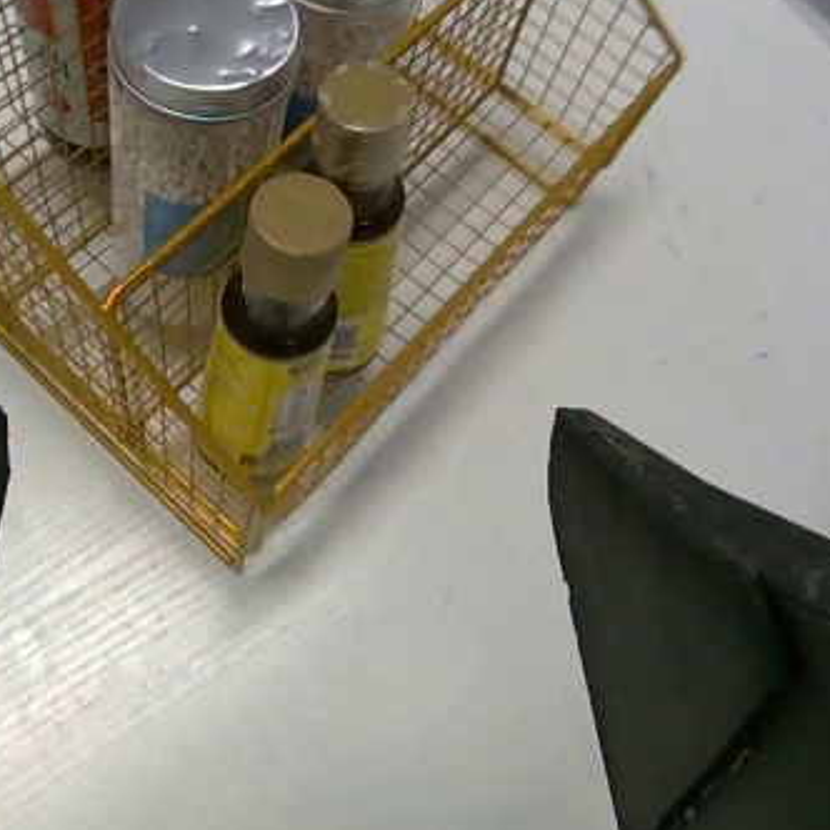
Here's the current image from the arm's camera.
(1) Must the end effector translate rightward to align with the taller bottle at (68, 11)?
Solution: No
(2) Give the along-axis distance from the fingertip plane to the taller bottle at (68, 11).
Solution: The taller bottle at (68, 11) is 8.4 in ahead.
